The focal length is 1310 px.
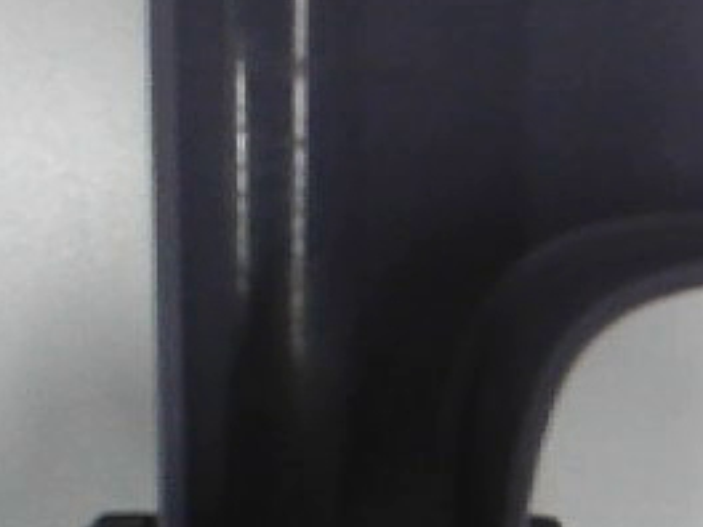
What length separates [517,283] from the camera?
5.59 inches

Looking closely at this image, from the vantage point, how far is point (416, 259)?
0.140 meters

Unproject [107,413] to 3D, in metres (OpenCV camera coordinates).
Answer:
(-0.027, 0.017, 0.145)

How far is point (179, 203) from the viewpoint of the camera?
5.37 inches

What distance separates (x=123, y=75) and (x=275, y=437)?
41mm

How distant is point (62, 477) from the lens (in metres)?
0.146

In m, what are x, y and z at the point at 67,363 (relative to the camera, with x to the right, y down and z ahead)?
(-0.031, 0.011, 0.143)

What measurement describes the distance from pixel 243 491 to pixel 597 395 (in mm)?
43

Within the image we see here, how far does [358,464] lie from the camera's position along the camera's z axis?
138 millimetres

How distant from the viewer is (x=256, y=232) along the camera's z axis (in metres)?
0.136

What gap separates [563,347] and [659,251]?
1.5 cm

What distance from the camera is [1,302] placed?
0.464 ft

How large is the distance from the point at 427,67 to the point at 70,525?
0.211 feet

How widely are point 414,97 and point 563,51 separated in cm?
1.7

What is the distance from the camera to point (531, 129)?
140 mm

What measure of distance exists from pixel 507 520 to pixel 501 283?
2.5 cm

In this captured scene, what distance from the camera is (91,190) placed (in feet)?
0.459

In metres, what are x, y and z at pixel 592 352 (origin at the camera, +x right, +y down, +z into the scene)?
(0.027, 0.010, 0.148)
